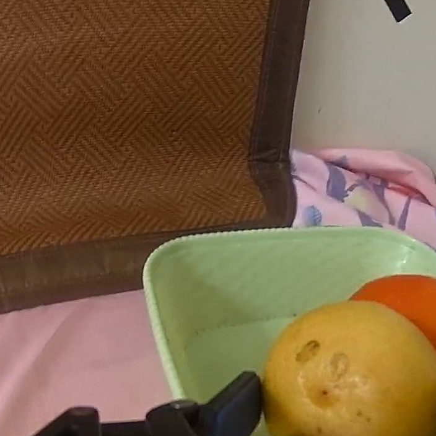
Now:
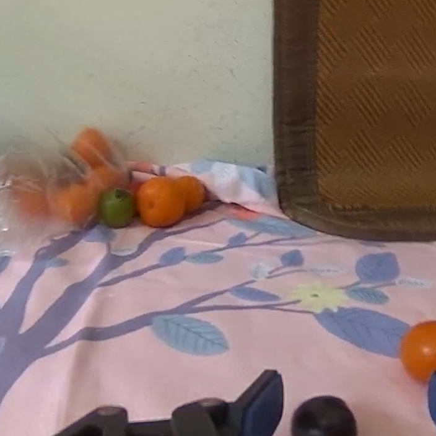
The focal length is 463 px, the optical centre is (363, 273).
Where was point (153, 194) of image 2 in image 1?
out of view
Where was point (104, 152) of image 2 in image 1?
out of view
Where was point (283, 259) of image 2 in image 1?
out of view
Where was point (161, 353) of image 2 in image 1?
out of view
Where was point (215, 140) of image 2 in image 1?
out of view
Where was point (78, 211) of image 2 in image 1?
out of view
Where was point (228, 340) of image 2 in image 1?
out of view
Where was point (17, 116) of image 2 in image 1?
out of view
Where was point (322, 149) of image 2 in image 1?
out of view
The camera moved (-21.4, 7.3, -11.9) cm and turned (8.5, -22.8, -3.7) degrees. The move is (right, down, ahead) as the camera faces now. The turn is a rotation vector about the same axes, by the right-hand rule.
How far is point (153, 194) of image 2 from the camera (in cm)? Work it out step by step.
Match in image 1: out of view, so can't triangulate
Estimated depth ≈ 30.8 cm
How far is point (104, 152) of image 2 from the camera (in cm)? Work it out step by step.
Match in image 1: out of view, so can't triangulate
Estimated depth ≈ 32.9 cm
